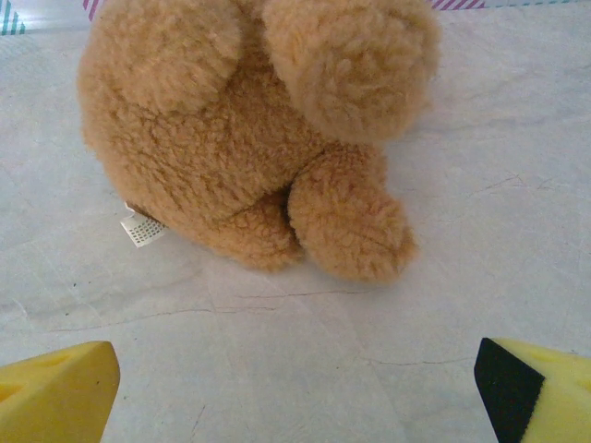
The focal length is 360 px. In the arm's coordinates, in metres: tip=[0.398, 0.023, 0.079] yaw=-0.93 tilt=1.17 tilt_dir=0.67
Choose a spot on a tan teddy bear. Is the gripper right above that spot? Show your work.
Tan teddy bear: at (249, 138)
Where the gripper would land: (310, 420)
Error right in the image ≈ -0.016 m
Error up in the image ≈ 0.082 m
Image right, in the arm's axes = (cos(yaw), sin(yaw)) = (cos(-0.93), sin(-0.93)) = (0.598, -0.802)
Image up, in the arm's axes = (-sin(yaw), cos(yaw)) = (0.802, 0.598)
Move = error right · image right + error up · image up = -0.016 · (0.598, -0.802) + 0.082 · (0.802, 0.598) = (0.056, 0.062) m
Target = tip + move = (0.398, 0.023) + (0.056, 0.062) = (0.454, 0.085) m
Distance to move = √(0.056² + 0.062²) = 0.084 m
Lined up (within 0.02 m)? 0.084 ≥ 0.02, so no
